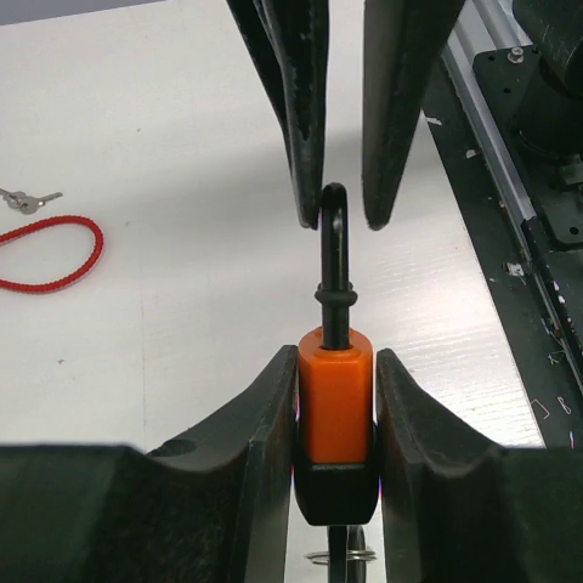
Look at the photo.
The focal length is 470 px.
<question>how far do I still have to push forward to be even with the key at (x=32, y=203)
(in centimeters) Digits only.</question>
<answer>21</answer>
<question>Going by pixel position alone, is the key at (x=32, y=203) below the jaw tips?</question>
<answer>no</answer>
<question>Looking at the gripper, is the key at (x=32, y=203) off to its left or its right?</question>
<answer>left</answer>
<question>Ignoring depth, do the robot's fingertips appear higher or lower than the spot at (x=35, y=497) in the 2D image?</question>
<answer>higher</answer>
